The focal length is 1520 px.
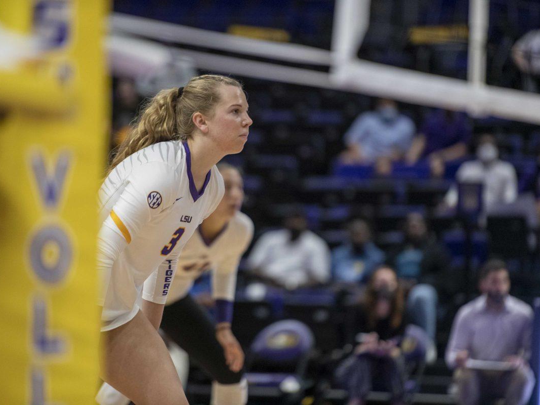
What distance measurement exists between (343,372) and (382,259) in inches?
162

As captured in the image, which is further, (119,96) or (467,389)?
(119,96)

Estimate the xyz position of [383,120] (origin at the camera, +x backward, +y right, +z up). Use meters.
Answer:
(-22.16, 1.65, 1.19)

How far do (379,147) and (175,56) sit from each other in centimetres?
358

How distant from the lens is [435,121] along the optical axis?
2138cm

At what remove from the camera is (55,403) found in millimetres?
3011

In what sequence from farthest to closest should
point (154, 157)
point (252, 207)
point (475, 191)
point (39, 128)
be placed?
point (252, 207) → point (475, 191) → point (154, 157) → point (39, 128)

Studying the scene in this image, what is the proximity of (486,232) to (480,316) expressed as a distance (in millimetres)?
2849

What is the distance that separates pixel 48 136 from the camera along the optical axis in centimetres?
293

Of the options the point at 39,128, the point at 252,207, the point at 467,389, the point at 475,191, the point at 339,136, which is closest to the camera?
the point at 39,128

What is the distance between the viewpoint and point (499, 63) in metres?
18.4

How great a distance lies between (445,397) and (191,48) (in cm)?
1248

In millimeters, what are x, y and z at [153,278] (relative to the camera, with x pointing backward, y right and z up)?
(-7495, -576, -373)

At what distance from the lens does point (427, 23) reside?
2421cm

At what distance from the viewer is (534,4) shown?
2211cm

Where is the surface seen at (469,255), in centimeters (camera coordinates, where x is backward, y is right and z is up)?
(-1606, 210, -56)

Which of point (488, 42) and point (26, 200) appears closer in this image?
point (26, 200)

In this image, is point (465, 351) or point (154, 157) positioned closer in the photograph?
point (154, 157)

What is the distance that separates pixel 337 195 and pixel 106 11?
59.0 feet

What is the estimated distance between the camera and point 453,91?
1786cm

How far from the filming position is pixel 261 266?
17.6 m

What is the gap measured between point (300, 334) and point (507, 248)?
3523 mm

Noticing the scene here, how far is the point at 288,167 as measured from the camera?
871 inches
